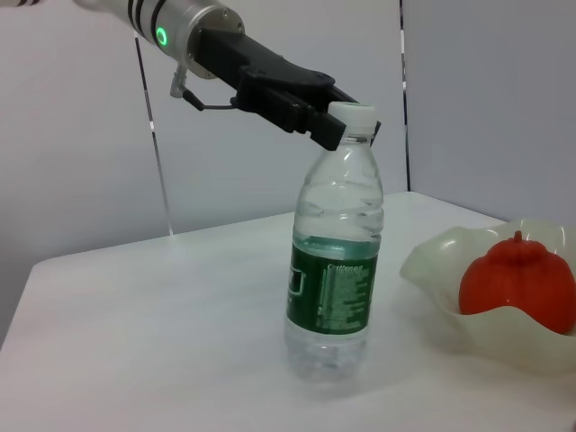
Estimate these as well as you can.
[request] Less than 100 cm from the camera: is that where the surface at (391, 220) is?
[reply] Yes.
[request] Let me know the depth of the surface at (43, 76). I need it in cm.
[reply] 74.5
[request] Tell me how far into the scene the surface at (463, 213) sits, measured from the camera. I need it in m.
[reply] 0.772
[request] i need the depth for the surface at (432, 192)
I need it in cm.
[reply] 86.7
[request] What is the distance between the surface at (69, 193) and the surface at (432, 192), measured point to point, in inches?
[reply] 21.6
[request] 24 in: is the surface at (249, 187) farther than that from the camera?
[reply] Yes.
